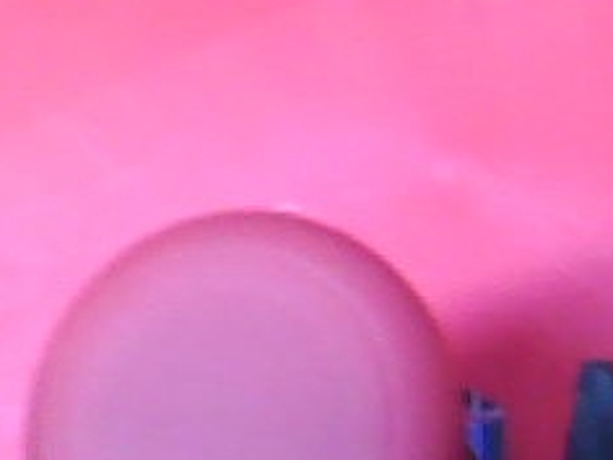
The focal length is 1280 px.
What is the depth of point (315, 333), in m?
0.109
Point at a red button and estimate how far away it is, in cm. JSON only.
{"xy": [245, 419], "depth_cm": 10.8}
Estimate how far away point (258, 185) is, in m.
0.200
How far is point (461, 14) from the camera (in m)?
0.202
